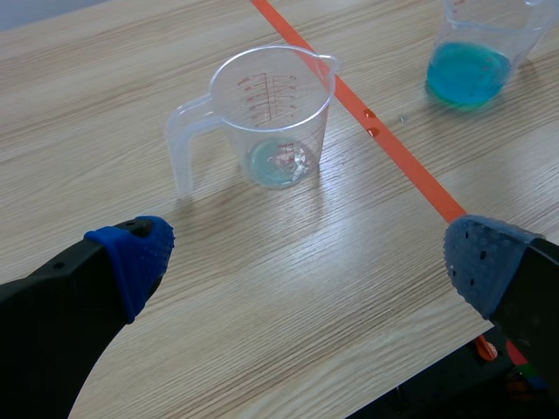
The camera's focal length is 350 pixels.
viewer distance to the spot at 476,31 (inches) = 11
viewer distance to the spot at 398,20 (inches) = 17
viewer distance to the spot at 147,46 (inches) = 17
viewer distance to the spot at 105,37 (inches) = 18
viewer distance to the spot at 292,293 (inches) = 10
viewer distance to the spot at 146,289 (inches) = 4
